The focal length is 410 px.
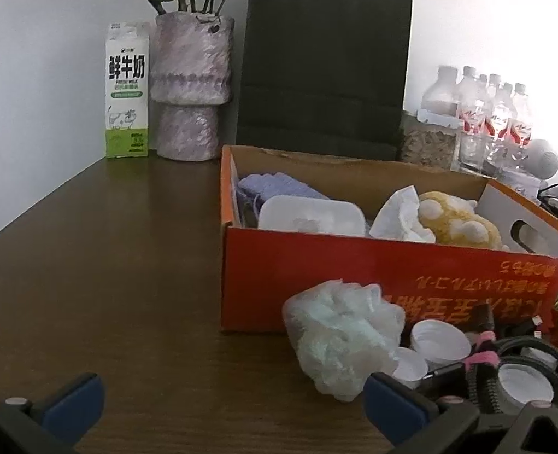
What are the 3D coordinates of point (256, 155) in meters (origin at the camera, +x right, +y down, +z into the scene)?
(-0.024, -0.076, 0.432)

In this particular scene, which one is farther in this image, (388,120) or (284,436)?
(388,120)

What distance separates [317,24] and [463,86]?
12.08 inches

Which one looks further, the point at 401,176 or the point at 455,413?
the point at 401,176

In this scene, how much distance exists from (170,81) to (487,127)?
56.2 cm

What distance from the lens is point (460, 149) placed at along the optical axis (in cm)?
67.3

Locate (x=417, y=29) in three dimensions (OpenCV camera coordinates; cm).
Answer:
(26.3, -36.9, 66.7)

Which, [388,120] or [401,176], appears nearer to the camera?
[401,176]

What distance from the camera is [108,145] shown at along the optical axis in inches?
24.90

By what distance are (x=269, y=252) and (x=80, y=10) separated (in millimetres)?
700

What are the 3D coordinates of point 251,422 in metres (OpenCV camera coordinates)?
(-0.012, 0.096, 0.185)

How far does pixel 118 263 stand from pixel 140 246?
1.42 inches

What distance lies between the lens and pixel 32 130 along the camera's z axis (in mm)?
715

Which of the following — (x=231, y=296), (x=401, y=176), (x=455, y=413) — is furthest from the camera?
(x=401, y=176)

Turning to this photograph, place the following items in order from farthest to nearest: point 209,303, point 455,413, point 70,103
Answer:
1. point 70,103
2. point 209,303
3. point 455,413

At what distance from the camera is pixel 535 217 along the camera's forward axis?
1.238 feet

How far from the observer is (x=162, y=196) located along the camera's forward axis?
0.478 m

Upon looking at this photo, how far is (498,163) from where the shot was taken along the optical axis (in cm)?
67.7

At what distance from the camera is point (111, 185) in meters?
0.506

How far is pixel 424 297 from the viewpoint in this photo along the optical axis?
24.7cm

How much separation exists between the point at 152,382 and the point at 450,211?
0.303 meters

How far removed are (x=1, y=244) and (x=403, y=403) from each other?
371 millimetres

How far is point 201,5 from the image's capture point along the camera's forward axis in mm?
599
